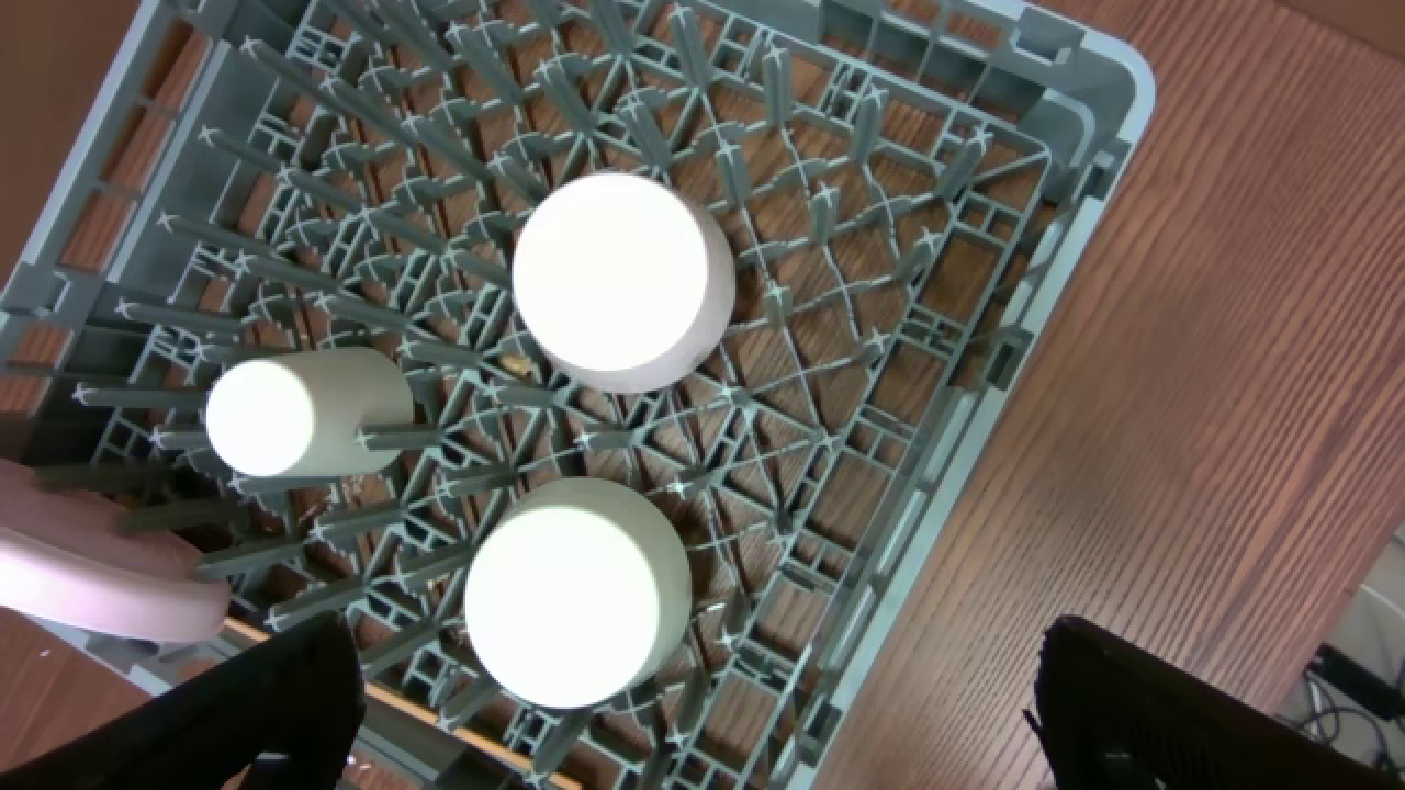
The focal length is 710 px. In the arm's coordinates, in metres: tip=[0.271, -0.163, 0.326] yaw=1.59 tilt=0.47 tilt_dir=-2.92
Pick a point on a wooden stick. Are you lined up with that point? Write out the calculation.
Wooden stick: at (422, 714)
Where the gripper would land: (754, 467)
Gap right in the picture ≈ -0.193 m
Gap up in the picture ≈ -0.147 m
Picture right, in the arm's axes = (cos(yaw), sin(yaw)) = (cos(1.59), sin(1.59)) = (-0.019, 1.000)
Picture up, in the arm's axes = (-sin(yaw), cos(yaw)) = (-1.000, -0.019)
Move = gap right × picture right + gap up × picture up = -0.193 × (-0.019, 1.000) + (-0.147) × (-1.000, -0.019) = (0.151, -0.190) m
Target = tip + move = (0.271, -0.163) + (0.151, -0.190) = (0.422, -0.353) m
Distance to move = √(0.151² + (-0.190)²) = 0.243 m
Lined up (within 0.02 m)? 0.243 ≥ 0.02, so no
